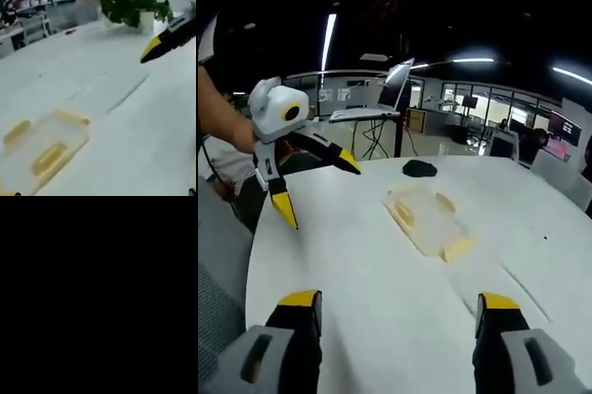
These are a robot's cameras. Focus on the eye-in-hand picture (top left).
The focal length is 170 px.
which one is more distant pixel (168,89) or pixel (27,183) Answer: pixel (168,89)
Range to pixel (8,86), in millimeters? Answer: 506 millimeters
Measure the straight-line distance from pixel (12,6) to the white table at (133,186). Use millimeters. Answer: 4804 millimeters
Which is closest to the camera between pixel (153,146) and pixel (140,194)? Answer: pixel (140,194)
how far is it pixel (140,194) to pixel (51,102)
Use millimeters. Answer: 272 millimeters
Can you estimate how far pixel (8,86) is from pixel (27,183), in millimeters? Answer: 392 millimeters
